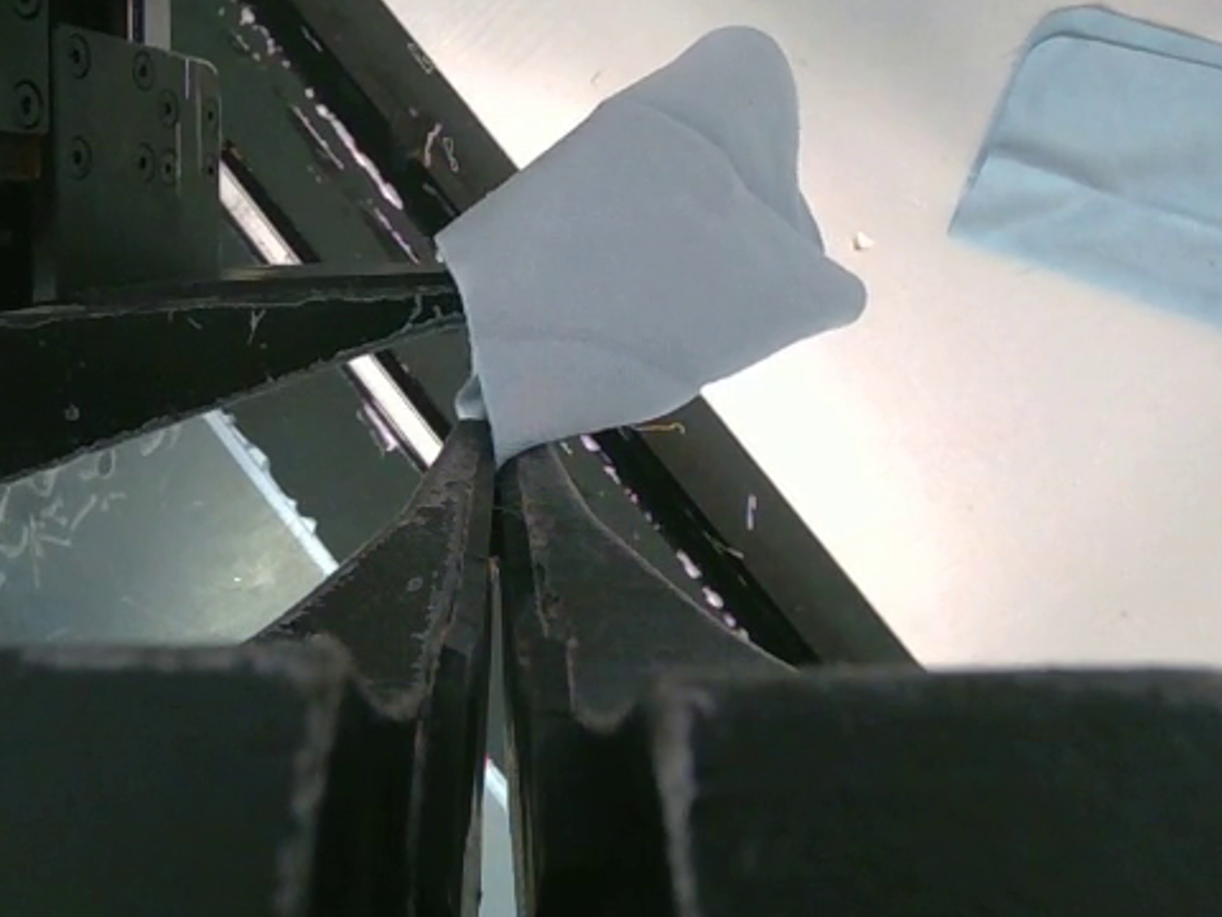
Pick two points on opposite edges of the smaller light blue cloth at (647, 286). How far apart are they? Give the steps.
Actual span ≈ 4.3 cm
Opposite edges: (571, 133), (699, 390)
Span in the image = √((699 − 571)² + (390 − 133)²) = 287 px
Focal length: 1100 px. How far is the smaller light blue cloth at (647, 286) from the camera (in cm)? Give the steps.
Depth = focal length × actual span ÷ span in the image = 1100 × 4.3 ÷ 287 = 16.5 cm
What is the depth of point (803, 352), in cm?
34.0
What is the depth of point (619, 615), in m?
0.083
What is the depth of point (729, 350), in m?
0.158
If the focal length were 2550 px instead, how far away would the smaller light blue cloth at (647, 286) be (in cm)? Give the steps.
Depth = focal length × actual span ÷ span in the image = 2550 × 4.3 ÷ 287 = 38.2 cm
